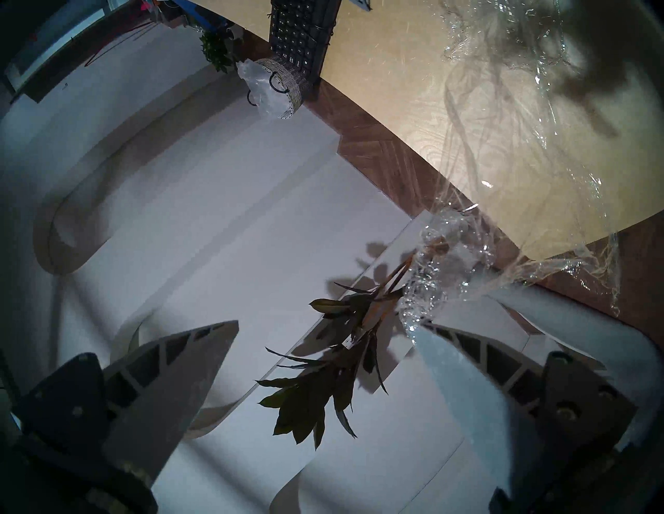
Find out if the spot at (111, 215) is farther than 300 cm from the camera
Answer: No
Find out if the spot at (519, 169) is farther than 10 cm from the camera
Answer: Yes
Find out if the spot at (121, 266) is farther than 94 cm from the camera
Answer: Yes
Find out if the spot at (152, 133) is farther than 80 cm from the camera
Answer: Yes
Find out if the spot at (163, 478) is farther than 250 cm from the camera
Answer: No
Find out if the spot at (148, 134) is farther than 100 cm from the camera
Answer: Yes
